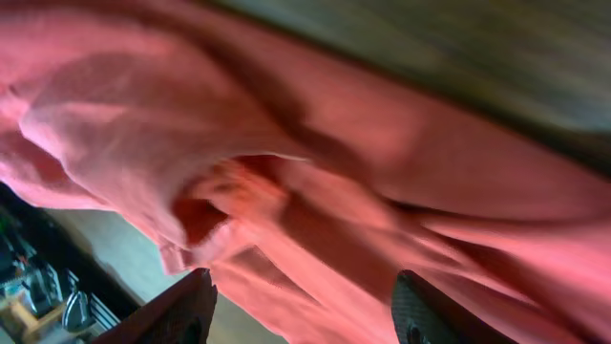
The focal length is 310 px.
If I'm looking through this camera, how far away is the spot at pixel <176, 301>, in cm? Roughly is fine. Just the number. 7
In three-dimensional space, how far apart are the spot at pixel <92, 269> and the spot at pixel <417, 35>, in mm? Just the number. 397
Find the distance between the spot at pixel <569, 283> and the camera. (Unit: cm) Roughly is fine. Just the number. 10
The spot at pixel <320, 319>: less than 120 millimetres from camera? No.
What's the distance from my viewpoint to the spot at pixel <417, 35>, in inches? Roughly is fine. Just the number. 4
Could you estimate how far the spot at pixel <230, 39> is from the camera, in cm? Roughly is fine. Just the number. 13
